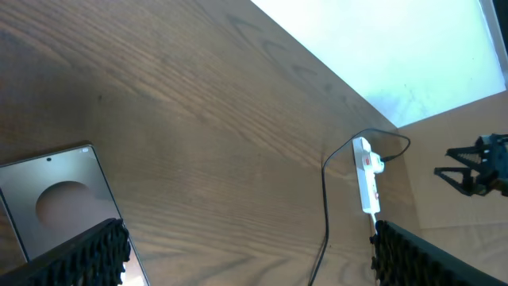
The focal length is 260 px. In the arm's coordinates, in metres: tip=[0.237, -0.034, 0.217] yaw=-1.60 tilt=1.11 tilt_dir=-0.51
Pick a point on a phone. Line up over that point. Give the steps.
Phone: at (56, 199)
Spot straight below the gripper: (90, 253)
Error right in the picture ≈ -0.040 m
Error up in the picture ≈ 0.045 m
Picture right, in the arm's axes = (cos(yaw), sin(yaw)) = (cos(-1.60), sin(-1.60)) = (-0.029, -1.000)
Picture up, in the arm's axes = (-sin(yaw), cos(yaw)) = (1.000, -0.029)
Move = error right × picture right + error up × picture up = -0.040 × (-0.029, -1.000) + 0.045 × (1.000, -0.029) = (0.046, 0.039) m
New position = tip + move = (0.237, -0.034) + (0.046, 0.039) = (0.283, 0.005) m
Length of the move = √(0.046² + 0.039²) = 0.060 m
Lined up before moving (within 0.02 m)? 0.060 ≥ 0.02, so no
